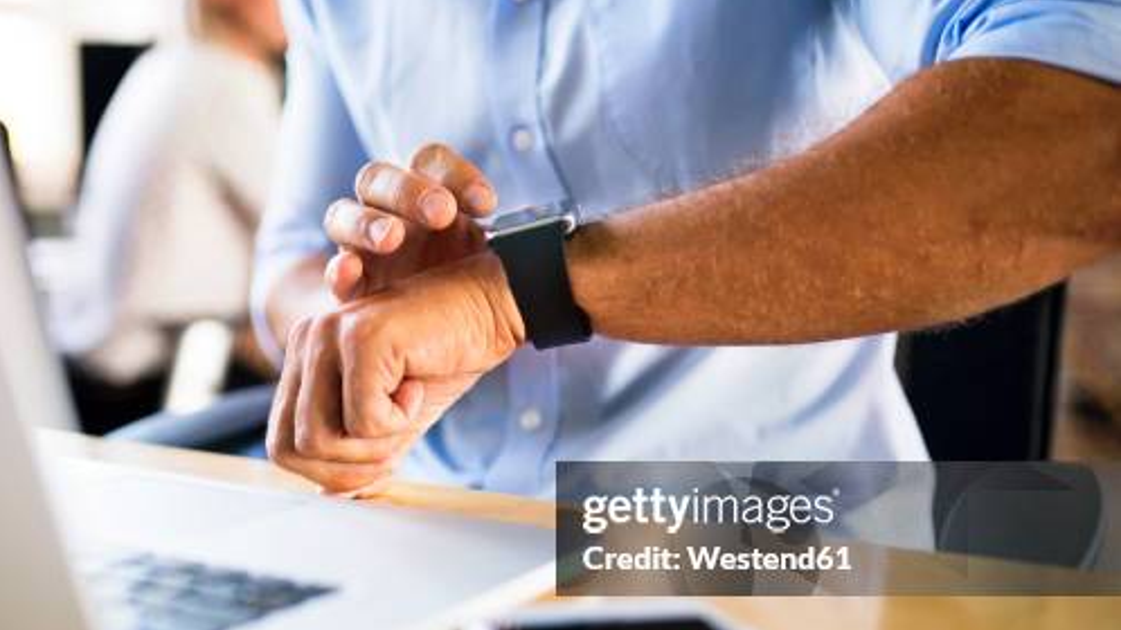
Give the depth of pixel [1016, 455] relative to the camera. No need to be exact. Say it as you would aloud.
one hundred five centimetres

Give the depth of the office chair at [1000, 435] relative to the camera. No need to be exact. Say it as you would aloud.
one hundred five centimetres

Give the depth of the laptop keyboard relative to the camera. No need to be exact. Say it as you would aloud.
sixty-four centimetres

